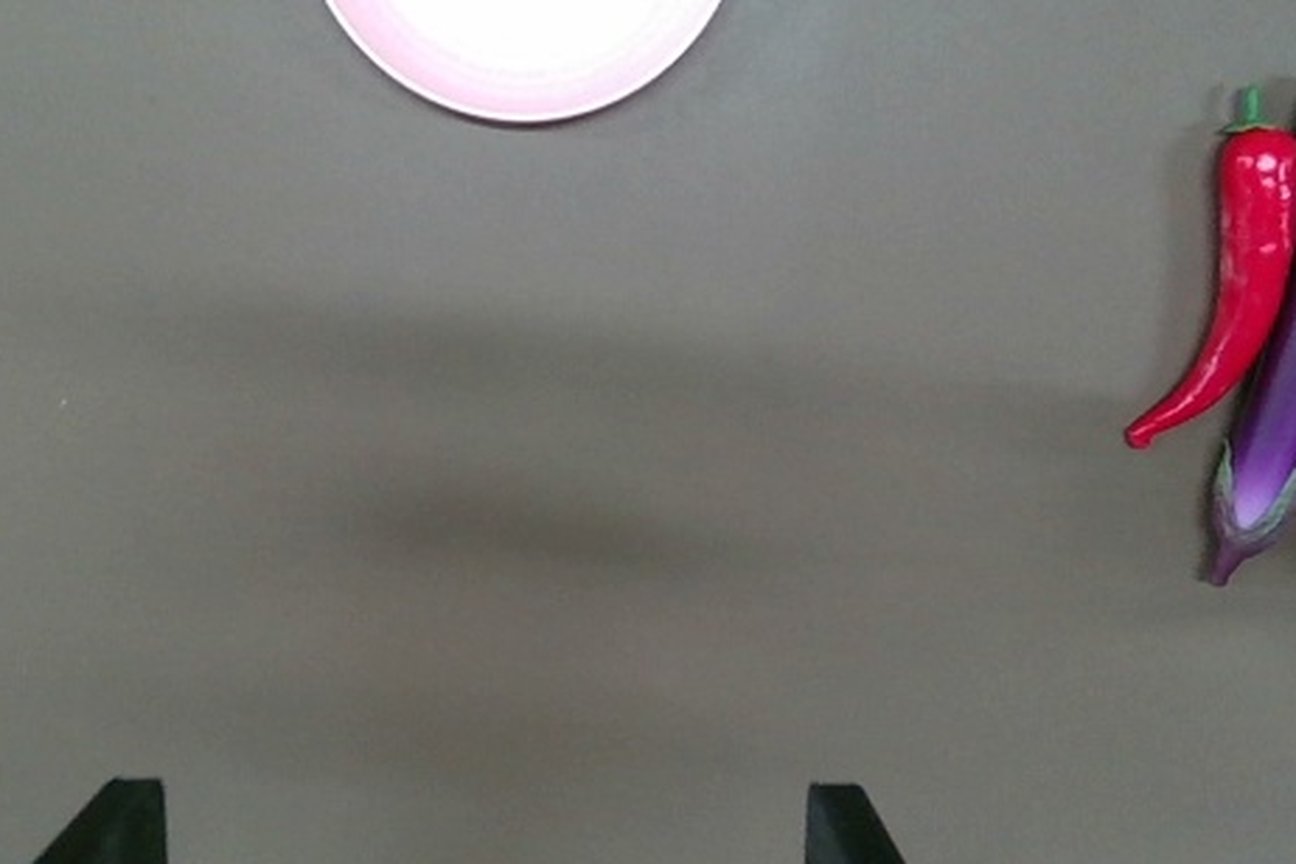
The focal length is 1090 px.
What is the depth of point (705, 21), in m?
0.478
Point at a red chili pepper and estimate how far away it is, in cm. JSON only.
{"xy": [1258, 164], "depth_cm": 49.1}
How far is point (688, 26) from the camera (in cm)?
48.1
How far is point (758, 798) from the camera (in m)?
0.597
